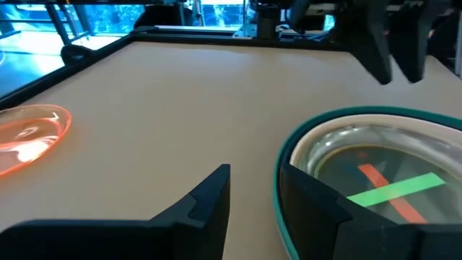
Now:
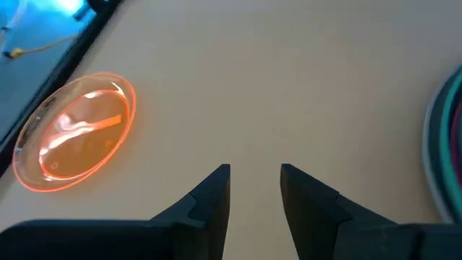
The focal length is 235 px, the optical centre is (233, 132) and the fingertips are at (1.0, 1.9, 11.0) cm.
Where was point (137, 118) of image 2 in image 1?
[65, 141]
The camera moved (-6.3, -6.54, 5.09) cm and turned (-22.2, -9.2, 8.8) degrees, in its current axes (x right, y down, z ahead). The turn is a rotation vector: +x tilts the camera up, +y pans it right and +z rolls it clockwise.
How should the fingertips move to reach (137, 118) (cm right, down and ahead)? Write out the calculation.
In image 1: (65, 141)
Lens distortion: small
With the camera's turn undone = (65, 141) rotated by (22.2, 9.2, -8.8) degrees = (108, 73)
Disparity in y = 73 - 118 = -45 px
Pixels from centre = 73 - 132 = -59 px
Depth = (focal length * move down - pixels from centre * move ahead) / disparity = (235 * (-6.54) - (-59) * 5.09) / (-45) = (-1536.9 - (-300.31)) / (-45) = -1236.59 / (-45) = 27.5 cm
Right of the camera = (x - centre x) * depth / focal length = (137 - 233) * 27.5 / 235 = -11.2 cm
Down from the camera = (y - centre y) * depth / focal length = (118 - 132) * 27.5 / 235 = -1.6 cm
Offset = (right, down, depth) - fingertips = (-11.2, -1.6, 27.5) - (1.0, 1.9, 11.0) = (-12.2, -3.5, 16.5) cm
Between the fingers? no
